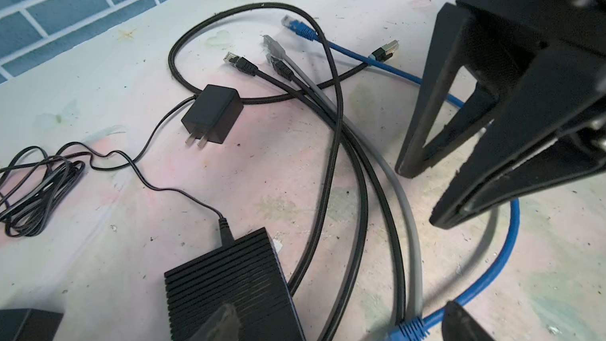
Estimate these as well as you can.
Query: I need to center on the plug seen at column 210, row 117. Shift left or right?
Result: left
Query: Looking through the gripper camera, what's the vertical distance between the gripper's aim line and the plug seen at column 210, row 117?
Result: up: 0.008 m
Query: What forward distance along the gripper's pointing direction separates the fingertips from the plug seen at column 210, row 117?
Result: about 0.180 m
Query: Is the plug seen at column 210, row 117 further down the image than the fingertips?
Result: no
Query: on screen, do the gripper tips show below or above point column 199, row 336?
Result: above
